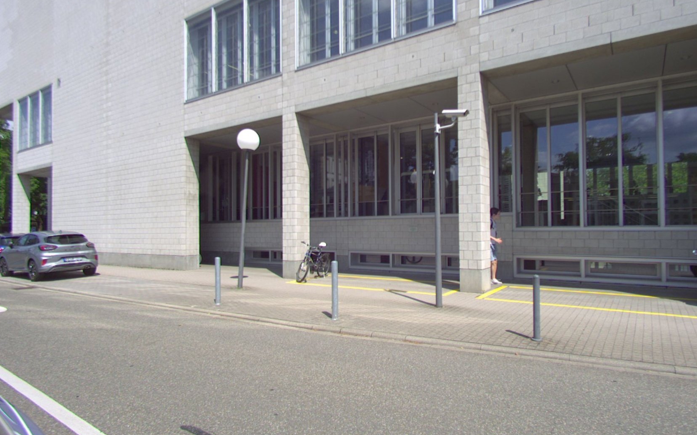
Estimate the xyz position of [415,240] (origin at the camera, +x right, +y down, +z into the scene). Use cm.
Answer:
(204, 66, 1266)

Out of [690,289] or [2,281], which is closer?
[690,289]

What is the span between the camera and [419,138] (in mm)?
16092

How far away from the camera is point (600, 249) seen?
32.3 feet

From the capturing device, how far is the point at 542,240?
10.6 m

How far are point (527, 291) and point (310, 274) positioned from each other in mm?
5631

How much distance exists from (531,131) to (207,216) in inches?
537

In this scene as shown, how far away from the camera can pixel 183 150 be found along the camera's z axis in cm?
1529

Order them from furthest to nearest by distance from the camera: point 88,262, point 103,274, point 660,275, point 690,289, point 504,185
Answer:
point 103,274
point 88,262
point 504,185
point 660,275
point 690,289

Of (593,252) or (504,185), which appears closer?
(593,252)

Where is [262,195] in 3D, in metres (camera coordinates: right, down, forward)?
(-3.49, -0.87, 17.21)

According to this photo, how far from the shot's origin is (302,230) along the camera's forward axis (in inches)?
482

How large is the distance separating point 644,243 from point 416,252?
225 inches

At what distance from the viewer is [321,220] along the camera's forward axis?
1483cm

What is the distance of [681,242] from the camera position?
29.5 ft

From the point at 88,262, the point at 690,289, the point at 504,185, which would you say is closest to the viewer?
the point at 690,289

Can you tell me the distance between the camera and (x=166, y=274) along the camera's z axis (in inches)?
604

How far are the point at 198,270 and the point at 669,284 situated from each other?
14265mm

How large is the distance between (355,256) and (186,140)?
290 inches

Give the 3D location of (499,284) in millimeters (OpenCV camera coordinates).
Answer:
(3703, 1585, 10178)

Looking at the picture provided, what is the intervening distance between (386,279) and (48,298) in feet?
28.6

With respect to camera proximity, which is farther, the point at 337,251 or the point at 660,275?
the point at 337,251

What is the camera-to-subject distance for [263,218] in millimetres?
17142
